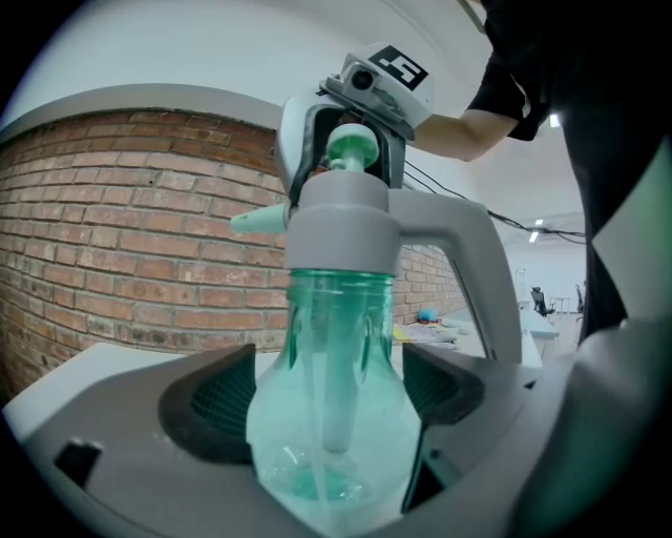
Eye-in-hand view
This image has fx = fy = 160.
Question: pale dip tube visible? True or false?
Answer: True

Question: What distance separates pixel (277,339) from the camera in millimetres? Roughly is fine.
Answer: From the look of it, pixel (277,339) is 427 millimetres from the camera.

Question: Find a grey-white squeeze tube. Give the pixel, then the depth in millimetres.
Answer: I can't see the grey-white squeeze tube here.

